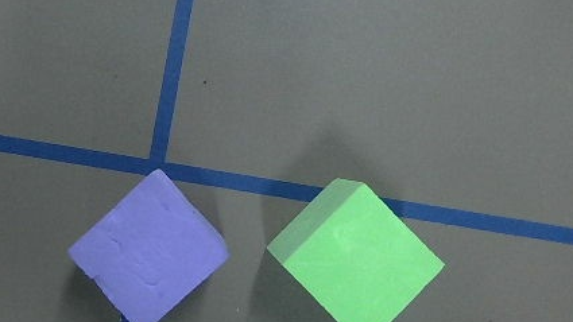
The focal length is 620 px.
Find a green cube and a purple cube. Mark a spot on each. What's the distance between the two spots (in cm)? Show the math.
Green cube: pixel (345, 248), depth: about 31.8 cm
Purple cube: pixel (154, 248), depth: about 31.8 cm
Difference across the image: about 9.8 cm
Depth difference = 31.8 - 31.8 = 0.0 cm
Distance = sqrt(difference across the image^2 + depth difference^2) = sqrt(9.8^2 + 0.0^2) = 9.8 cm
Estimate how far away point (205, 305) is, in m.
0.374
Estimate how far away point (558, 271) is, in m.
0.378
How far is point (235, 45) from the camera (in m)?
0.382
